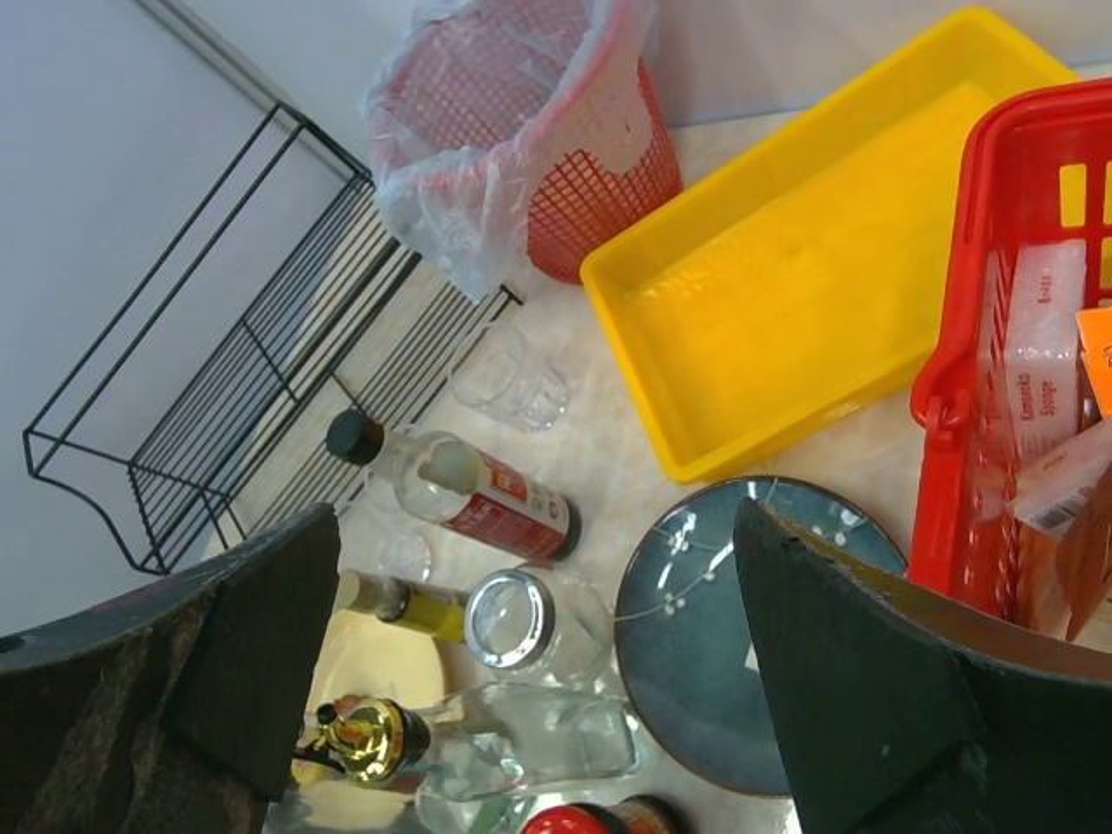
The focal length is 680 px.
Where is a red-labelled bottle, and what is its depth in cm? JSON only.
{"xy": [449, 485], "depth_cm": 46.6}
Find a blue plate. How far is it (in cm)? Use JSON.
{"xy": [681, 626], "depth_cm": 50.8}
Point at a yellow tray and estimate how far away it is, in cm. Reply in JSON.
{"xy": [770, 303], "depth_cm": 58.2}
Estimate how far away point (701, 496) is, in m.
0.53
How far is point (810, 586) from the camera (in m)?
0.11
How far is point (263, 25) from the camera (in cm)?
79.6
